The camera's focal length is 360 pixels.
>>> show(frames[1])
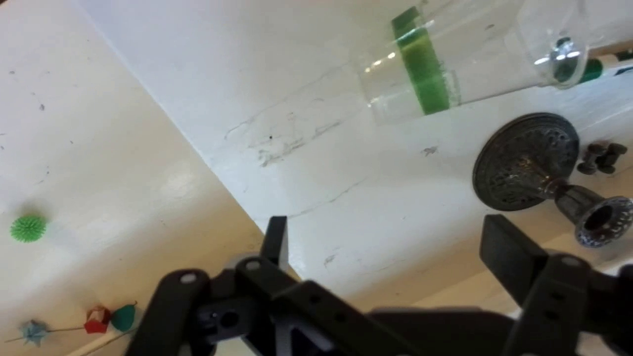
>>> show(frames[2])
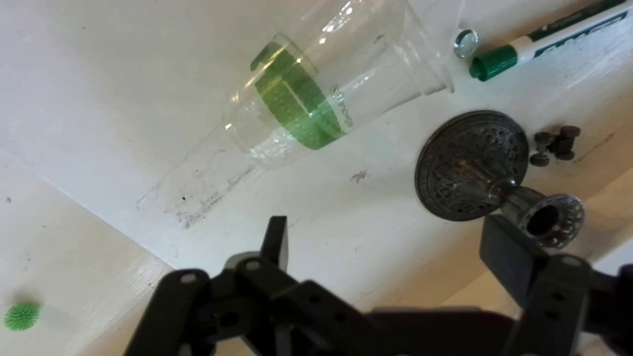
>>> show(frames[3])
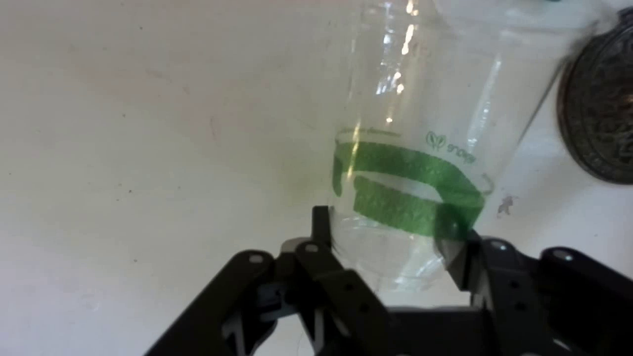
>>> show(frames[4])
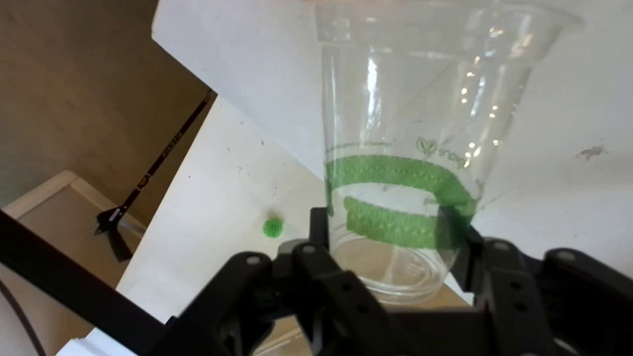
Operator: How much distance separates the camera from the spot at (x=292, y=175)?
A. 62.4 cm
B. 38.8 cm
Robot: A
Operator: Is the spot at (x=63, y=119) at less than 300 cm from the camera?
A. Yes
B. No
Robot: A
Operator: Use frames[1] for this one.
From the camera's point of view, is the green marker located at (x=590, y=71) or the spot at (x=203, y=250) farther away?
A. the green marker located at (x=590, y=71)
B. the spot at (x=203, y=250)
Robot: B
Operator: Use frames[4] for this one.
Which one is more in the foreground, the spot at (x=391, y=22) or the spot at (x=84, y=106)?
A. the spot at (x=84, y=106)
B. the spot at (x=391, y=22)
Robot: B
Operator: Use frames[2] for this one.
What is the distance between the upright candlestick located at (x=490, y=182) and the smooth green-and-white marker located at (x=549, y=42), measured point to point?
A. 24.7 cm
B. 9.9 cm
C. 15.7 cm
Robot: B
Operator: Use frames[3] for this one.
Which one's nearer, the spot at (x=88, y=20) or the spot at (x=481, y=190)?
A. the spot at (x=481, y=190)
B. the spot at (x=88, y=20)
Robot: B
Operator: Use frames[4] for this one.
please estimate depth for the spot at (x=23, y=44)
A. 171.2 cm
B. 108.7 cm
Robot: A
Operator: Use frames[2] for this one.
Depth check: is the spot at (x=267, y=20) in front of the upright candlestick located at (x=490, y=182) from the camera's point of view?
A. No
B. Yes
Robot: B
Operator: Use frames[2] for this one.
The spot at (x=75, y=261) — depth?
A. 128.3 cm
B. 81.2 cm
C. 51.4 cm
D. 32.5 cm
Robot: C
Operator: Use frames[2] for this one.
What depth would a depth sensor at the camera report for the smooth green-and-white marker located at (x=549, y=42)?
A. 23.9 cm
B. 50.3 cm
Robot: A
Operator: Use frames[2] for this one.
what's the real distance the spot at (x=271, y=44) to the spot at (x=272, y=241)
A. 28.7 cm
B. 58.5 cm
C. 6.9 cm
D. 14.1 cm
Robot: D
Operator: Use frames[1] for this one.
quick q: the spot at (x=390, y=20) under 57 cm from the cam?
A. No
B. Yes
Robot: B
